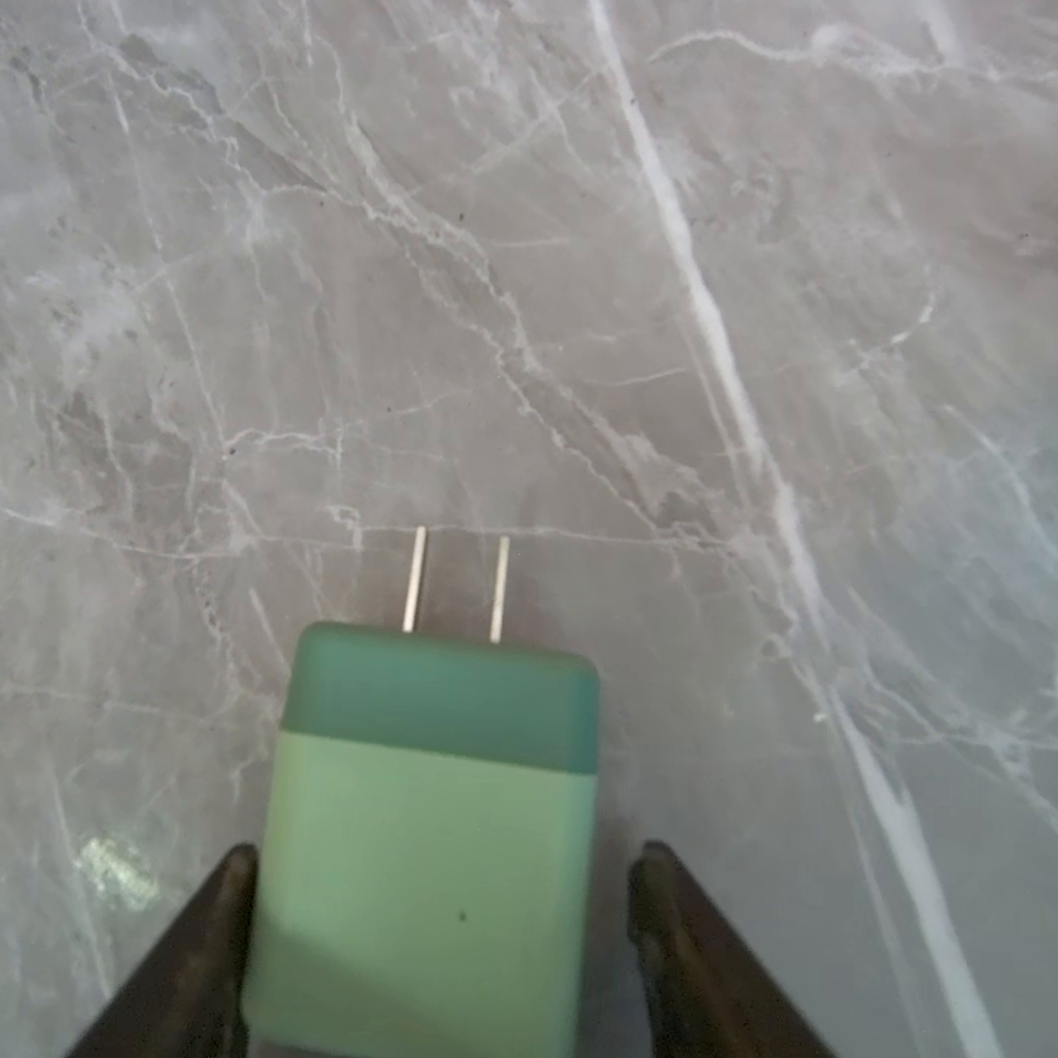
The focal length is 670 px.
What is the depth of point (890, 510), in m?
0.12
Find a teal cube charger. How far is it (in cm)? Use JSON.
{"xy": [433, 788], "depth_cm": 8.3}
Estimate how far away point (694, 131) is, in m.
0.14
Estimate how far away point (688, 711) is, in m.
0.11
